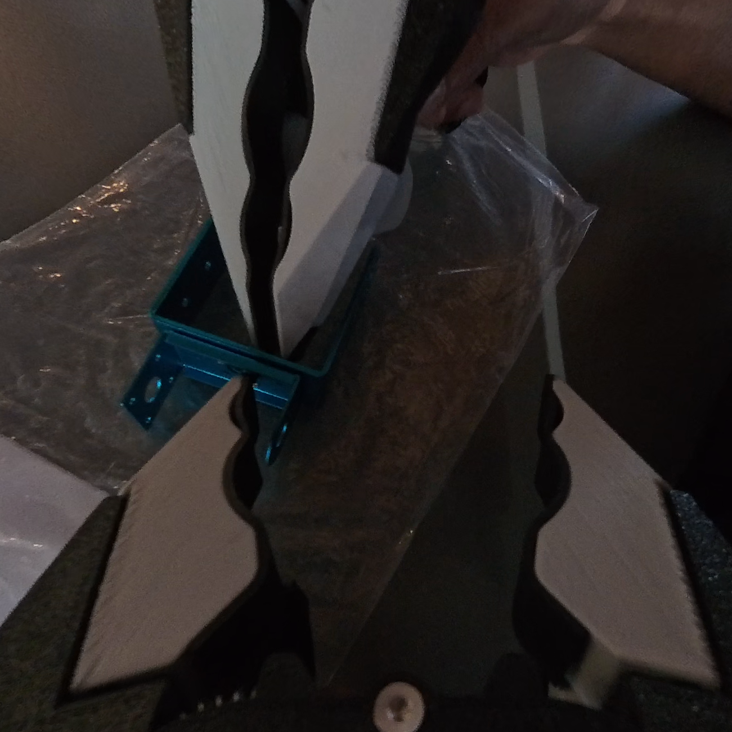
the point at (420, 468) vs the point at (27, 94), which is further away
The point at (27, 94)
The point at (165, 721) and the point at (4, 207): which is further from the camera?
The point at (4, 207)
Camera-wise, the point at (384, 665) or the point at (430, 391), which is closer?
The point at (384, 665)
